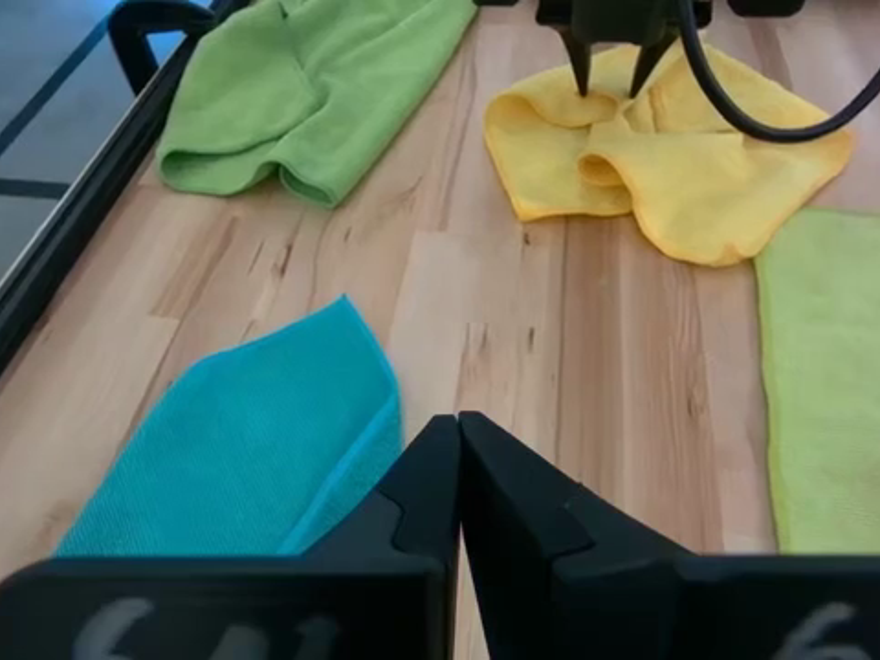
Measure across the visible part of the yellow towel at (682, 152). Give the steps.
Actual size: about 22.6 cm
Edges: (491, 106), (820, 186)
Apparent size = sqrt((820 - 491)^2 + (186 - 106)^2) = 339 px
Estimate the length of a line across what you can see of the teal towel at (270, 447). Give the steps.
Actual size: about 17.6 cm
Edges: (64, 538), (396, 392)
Apparent size = sqrt((396 - 64)^2 + (538 - 392)^2) = 363 px
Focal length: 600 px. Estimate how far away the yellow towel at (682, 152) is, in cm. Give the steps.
Depth = focal length * actual size / apparent size = 600 * 22.6 / 339 = 40.0 cm
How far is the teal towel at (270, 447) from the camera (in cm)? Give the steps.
Depth = focal length * actual size / apparent size = 600 * 17.6 / 363 = 29.1 cm
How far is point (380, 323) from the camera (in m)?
0.354
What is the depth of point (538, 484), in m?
0.075
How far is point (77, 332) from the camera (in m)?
0.365
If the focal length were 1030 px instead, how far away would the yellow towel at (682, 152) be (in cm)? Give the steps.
Depth = focal length * actual size / apparent size = 1030 * 22.6 / 339 = 68.7 cm
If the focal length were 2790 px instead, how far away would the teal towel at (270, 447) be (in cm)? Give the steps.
Depth = focal length * actual size / apparent size = 2790 * 17.6 / 363 = 135.3 cm
